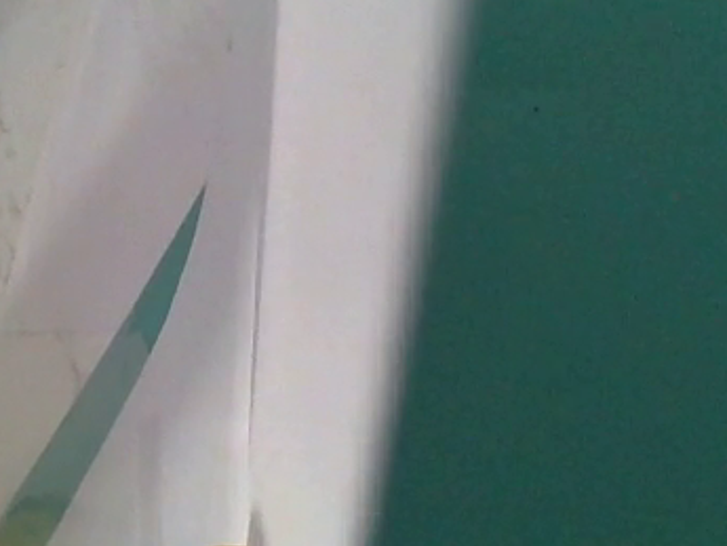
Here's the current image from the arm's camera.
Depth check: which is nearer the camera, the spot at [123, 475] or the spot at [500, 315]? Answer: The spot at [500, 315].
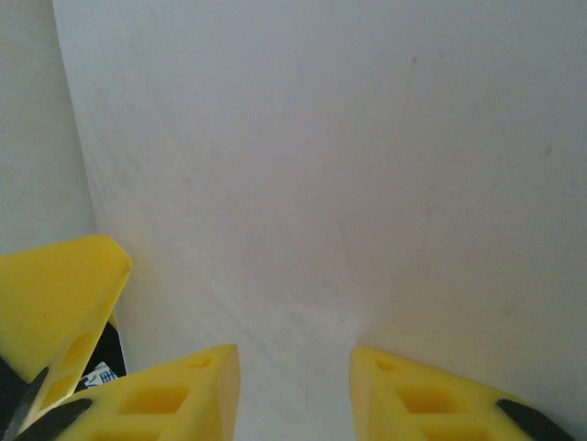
Depth check: which is nearer the camera, the spot at [493, 274] or the spot at [58, 60]? Answer: The spot at [493, 274].
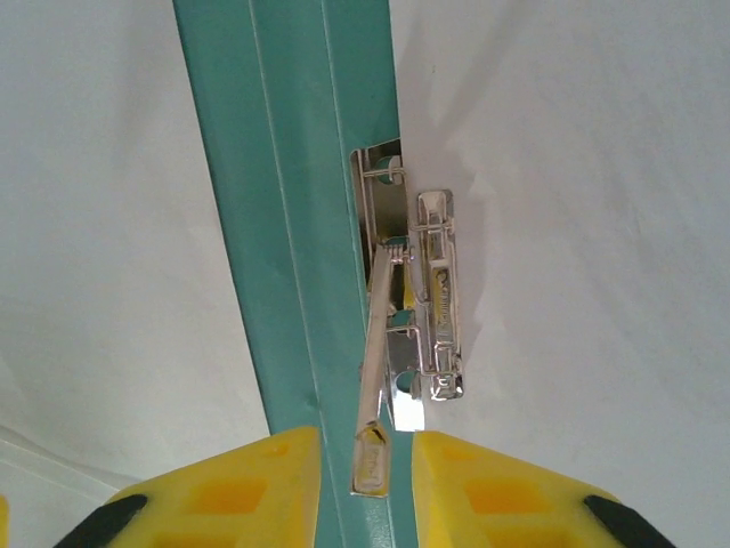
Depth check: which is nearer the camera, the spot at [318, 66] or the spot at [226, 446]? Answer: The spot at [318, 66].
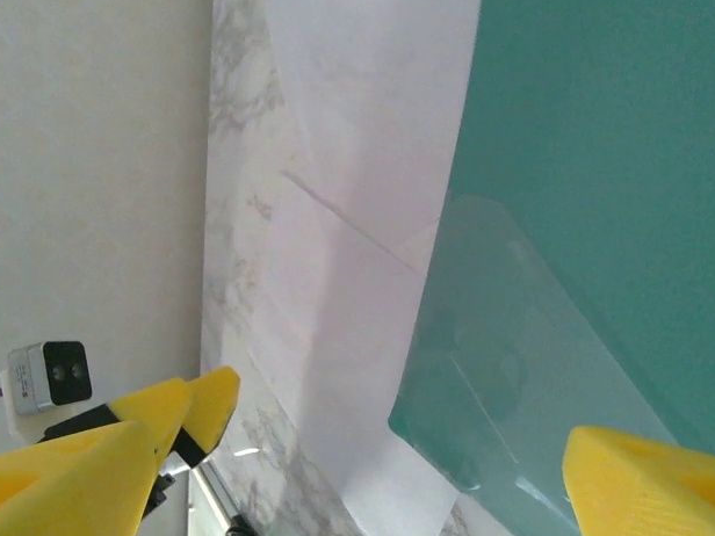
Depth check: which is nearer the camera, the spot at [504, 229] or the spot at [324, 346]? Answer: The spot at [504, 229].
